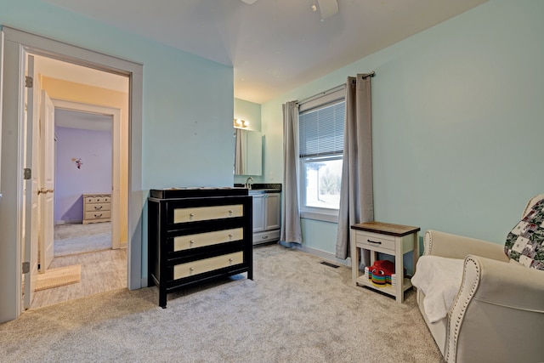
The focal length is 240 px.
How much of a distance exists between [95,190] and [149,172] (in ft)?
18.7

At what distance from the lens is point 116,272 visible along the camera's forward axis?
2.88 meters

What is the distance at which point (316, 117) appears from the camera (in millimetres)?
3600

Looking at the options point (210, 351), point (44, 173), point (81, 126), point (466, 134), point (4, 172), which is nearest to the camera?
point (210, 351)

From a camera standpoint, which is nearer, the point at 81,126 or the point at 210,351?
the point at 210,351

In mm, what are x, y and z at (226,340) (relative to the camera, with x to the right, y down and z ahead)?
(-299, 1044, 1601)

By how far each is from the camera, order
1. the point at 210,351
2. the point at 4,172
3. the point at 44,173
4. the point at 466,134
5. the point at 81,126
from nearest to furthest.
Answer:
1. the point at 210,351
2. the point at 4,172
3. the point at 466,134
4. the point at 44,173
5. the point at 81,126

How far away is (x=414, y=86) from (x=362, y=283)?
207 cm

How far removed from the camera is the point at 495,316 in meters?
1.16

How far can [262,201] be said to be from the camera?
3.97 metres

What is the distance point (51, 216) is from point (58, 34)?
2320 mm

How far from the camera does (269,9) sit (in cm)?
209

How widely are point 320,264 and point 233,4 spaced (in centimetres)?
292

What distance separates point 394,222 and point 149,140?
9.08ft

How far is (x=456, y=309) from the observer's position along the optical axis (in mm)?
1247

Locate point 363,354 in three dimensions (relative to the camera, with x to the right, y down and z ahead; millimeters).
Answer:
(549, 1037, 1465)

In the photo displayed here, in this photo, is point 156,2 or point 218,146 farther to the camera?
point 218,146

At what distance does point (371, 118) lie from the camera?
287cm

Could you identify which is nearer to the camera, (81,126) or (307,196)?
(307,196)

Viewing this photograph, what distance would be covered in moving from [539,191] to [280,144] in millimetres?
3098

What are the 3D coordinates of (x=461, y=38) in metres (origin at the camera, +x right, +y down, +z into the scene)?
(1.70, -1.28, 2.18)

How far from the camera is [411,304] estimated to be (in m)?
2.06

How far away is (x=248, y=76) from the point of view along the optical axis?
11.2ft
